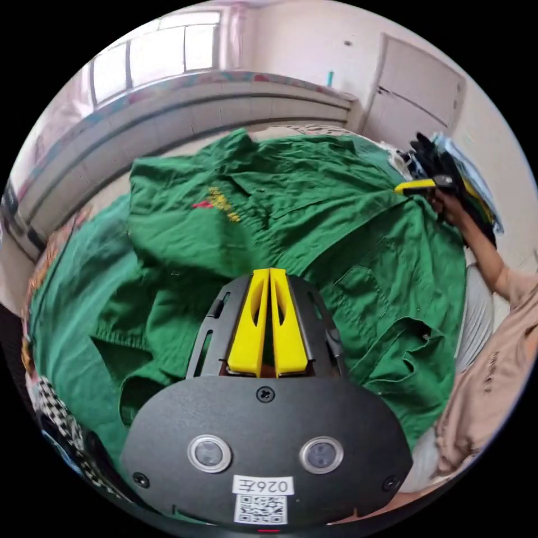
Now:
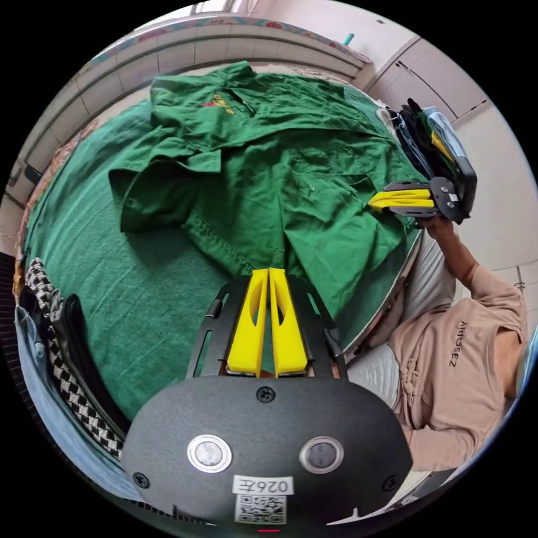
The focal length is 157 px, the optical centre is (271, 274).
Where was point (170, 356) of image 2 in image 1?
out of view
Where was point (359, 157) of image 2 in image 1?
[402, 249]
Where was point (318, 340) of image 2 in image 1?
on the gripper
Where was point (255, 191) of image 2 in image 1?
hidden
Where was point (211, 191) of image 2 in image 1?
hidden
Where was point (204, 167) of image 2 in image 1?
hidden
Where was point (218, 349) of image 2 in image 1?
on the gripper
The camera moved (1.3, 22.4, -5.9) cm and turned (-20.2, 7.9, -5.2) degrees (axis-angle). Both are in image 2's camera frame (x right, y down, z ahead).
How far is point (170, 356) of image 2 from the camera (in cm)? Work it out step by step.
Match in image 1: out of view, so can't triangulate
Estimated depth ≈ 21.3 cm
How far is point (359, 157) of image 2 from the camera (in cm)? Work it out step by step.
Match in image 1: (402, 249)
Lens distortion: too large to triangulate
Estimated depth ≈ 37.1 cm
